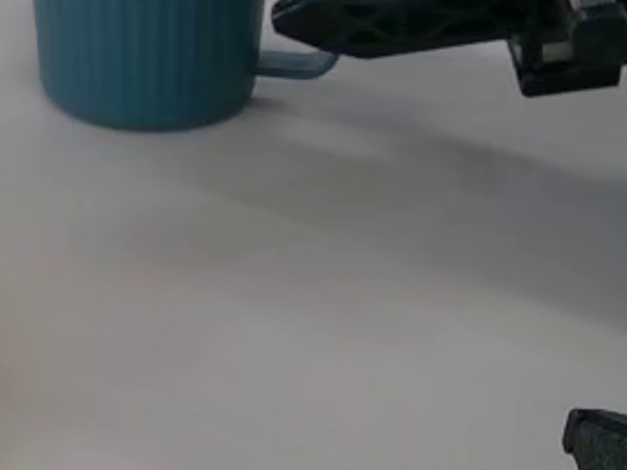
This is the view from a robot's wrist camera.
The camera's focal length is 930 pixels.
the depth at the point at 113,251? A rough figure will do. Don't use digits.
Twenty-five centimetres.
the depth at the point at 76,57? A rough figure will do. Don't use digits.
Twenty-nine centimetres.
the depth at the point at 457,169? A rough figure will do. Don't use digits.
Thirty centimetres.
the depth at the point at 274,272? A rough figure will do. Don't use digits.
Twenty-five centimetres.
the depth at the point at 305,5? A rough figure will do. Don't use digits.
Twenty-eight centimetres.
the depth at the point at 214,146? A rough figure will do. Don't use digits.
Thirty centimetres.
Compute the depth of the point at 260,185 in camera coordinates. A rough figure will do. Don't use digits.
Twenty-eight centimetres.
